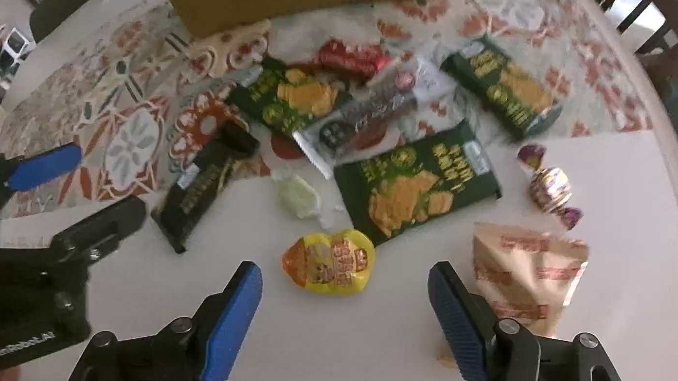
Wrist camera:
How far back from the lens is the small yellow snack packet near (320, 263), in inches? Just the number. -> 5.7
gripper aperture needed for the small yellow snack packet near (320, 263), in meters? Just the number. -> 0.030
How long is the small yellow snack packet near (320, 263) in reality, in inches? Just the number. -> 1.9
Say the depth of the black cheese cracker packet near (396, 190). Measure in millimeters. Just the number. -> 159
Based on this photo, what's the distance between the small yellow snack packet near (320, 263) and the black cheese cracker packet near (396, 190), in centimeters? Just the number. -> 5.5
